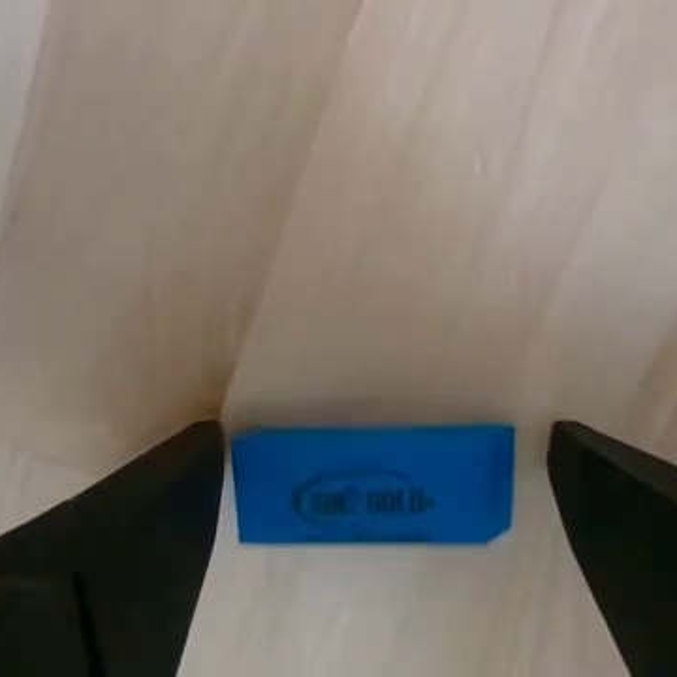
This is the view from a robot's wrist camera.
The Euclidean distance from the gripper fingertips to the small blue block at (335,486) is 1cm.
